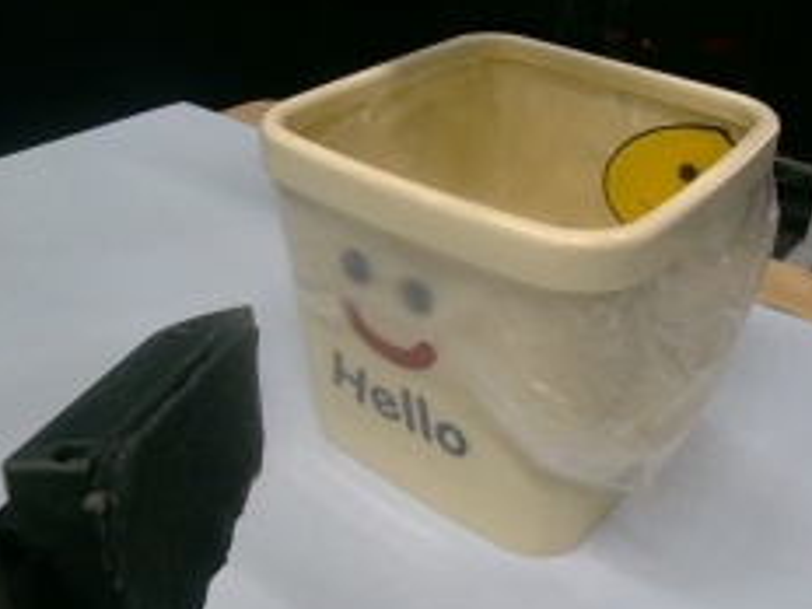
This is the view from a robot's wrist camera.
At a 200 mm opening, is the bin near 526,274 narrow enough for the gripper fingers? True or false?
true
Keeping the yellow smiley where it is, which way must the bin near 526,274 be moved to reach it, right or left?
right
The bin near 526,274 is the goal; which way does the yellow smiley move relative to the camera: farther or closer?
closer
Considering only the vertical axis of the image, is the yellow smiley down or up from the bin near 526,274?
up
